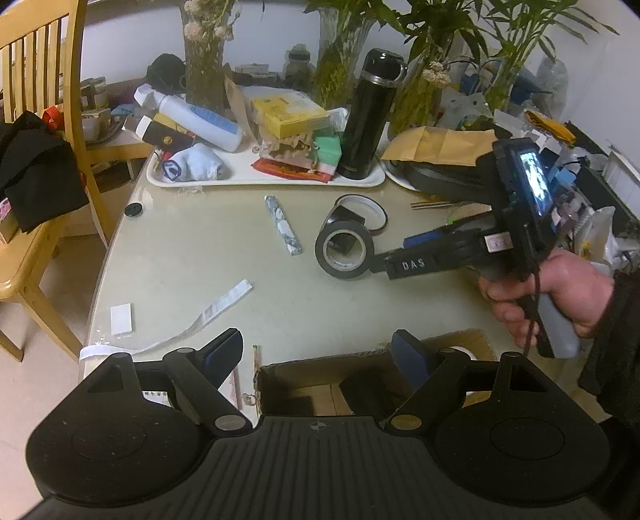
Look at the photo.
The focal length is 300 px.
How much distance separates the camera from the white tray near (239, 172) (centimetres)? It's roughly 47.8 cm from the lens.
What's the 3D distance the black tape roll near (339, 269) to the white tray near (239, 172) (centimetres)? 25.5 cm or so.
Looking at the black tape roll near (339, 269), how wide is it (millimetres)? Maybe 71 mm.
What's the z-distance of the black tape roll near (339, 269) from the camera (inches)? It's 14.4 in away.
